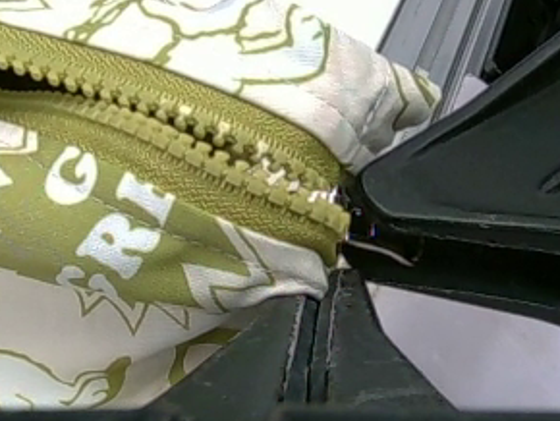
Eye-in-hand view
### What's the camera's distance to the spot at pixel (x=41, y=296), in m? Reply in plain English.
The spot at pixel (x=41, y=296) sits 0.141 metres from the camera.

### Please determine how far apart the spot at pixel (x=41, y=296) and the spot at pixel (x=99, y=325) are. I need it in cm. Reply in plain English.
The spot at pixel (x=41, y=296) and the spot at pixel (x=99, y=325) are 1.2 centimetres apart.

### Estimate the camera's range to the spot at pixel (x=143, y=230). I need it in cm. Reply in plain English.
The z-distance from the camera to the spot at pixel (x=143, y=230) is 13.1 centimetres.

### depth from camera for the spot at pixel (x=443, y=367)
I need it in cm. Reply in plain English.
In camera coordinates, the spot at pixel (x=443, y=367) has a depth of 31.6 centimetres.

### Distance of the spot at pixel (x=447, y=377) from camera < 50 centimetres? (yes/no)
yes

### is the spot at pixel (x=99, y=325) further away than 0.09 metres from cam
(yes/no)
yes

